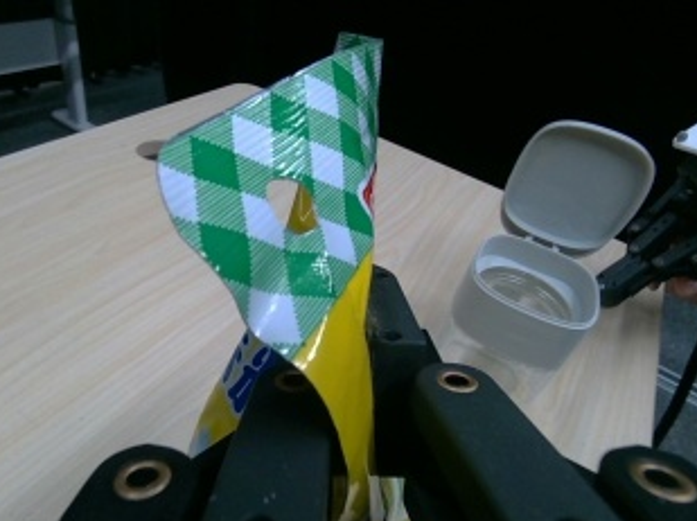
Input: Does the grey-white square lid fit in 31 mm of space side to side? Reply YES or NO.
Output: NO
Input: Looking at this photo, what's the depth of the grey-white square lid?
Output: 303 mm
